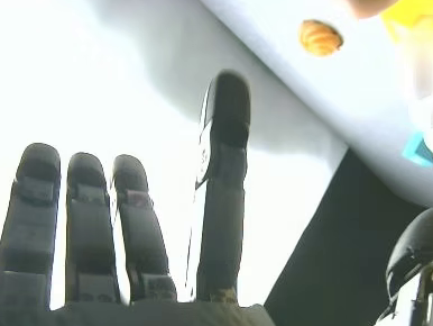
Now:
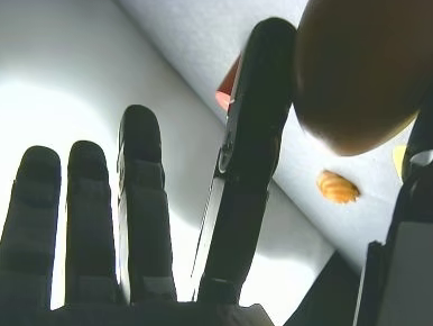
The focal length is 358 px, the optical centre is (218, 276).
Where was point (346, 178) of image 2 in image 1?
[323, 22]
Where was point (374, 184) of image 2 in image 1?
[352, 18]
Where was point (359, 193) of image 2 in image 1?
[341, 41]
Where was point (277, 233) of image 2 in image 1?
[280, 128]
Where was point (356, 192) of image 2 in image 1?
[337, 39]
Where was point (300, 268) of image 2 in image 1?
[308, 166]
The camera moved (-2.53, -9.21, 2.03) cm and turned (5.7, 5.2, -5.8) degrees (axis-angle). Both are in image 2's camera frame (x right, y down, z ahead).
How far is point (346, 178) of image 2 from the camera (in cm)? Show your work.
In image 1: (323, 22)
Lens distortion: too large to triangulate
Depth ≈ 30.0 cm
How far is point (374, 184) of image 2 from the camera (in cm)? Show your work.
In image 1: (352, 18)
Lens distortion: too large to triangulate
Depth ≈ 28.0 cm
